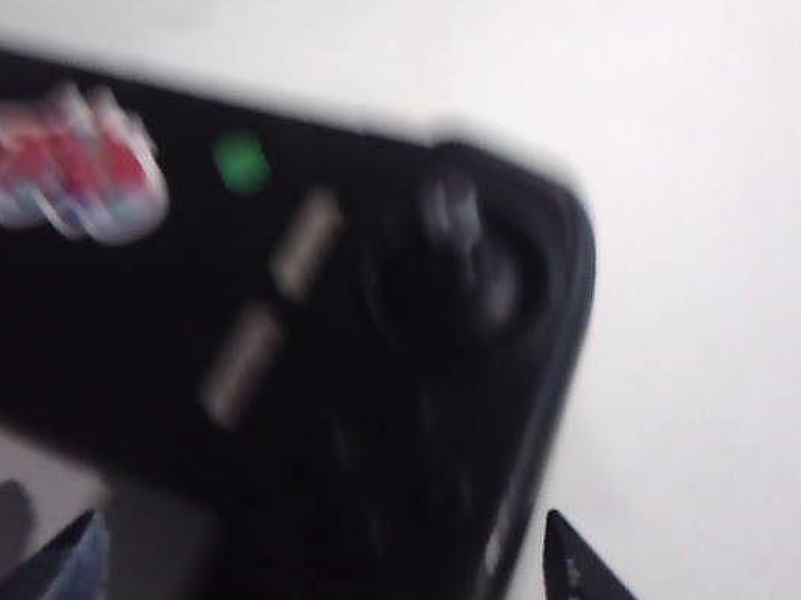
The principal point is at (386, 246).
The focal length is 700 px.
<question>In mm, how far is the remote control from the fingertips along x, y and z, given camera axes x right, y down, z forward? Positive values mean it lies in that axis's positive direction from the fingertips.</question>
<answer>-3, -24, 22</answer>
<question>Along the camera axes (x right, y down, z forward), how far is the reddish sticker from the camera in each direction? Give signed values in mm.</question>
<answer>-67, -18, 147</answer>
